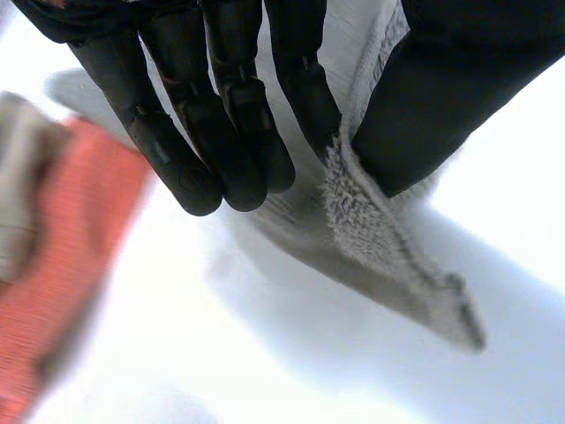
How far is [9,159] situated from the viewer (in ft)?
0.776

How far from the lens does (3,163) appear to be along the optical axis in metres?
0.234

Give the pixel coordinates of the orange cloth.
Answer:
[53, 266]

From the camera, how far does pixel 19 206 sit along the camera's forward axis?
0.231m
